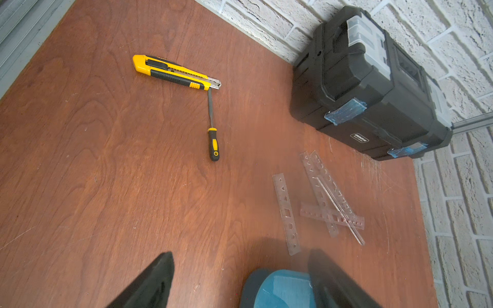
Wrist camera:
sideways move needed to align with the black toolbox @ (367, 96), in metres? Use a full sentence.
To be in line with the black toolbox @ (367, 96), the fingertips should slide 0.259 m right.

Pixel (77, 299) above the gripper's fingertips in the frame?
No.

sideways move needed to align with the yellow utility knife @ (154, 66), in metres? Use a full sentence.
To be in line with the yellow utility knife @ (154, 66), the fingertips should slide 0.160 m left.

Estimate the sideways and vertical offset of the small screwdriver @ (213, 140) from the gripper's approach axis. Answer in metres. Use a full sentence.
It's 0.057 m left and 0.035 m down in the gripper's frame.

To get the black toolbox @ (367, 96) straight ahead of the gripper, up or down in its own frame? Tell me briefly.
The gripper should go up.

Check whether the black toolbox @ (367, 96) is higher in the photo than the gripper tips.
Yes.

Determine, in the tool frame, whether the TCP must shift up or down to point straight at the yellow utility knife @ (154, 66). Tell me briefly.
Go up.

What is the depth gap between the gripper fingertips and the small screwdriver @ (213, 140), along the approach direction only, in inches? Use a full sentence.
Projected onto the approach axis, the distance from the fingertips to the small screwdriver @ (213, 140) comes to 9.6 in.

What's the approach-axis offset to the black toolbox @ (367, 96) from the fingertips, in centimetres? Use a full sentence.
The fingertips would draw even with the black toolbox @ (367, 96) after a forward move of 31.1 cm.

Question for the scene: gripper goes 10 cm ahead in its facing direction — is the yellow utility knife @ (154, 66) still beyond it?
Yes.

